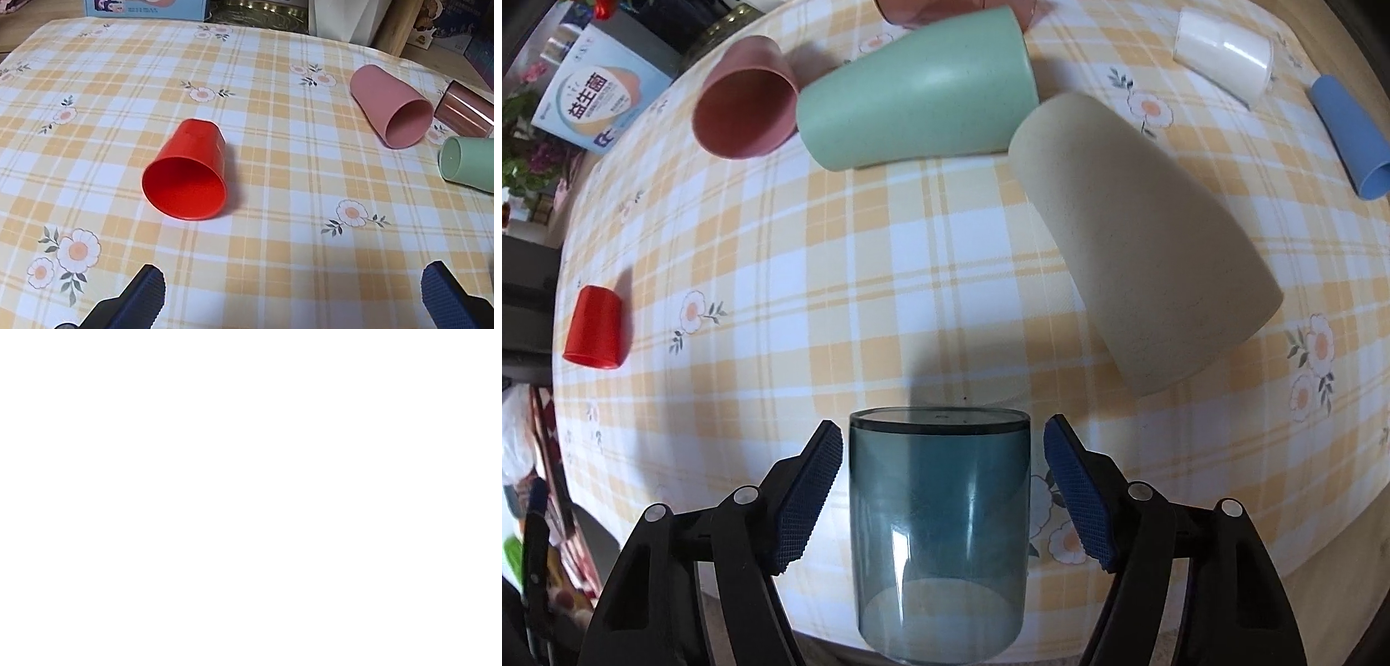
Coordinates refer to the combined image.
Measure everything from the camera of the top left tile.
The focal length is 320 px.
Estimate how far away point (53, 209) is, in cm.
22.2
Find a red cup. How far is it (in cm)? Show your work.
Position in the image: (186, 170)
Opposite edges: (180, 123), (186, 220)
Size in pixels = sqrt((186 - 180)^2 + (220 - 123)^2) = 97 px
Physical size: about 8.1 cm
Depth = focal length * physical size / size in pixels = 320 * 8.1 / 97 = 26.7 cm
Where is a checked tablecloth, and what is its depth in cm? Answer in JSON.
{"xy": [293, 244], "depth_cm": 26.1}
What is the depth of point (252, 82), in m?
0.404
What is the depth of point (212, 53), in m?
0.435
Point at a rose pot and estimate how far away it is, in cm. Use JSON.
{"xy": [350, 2], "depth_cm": 47.1}
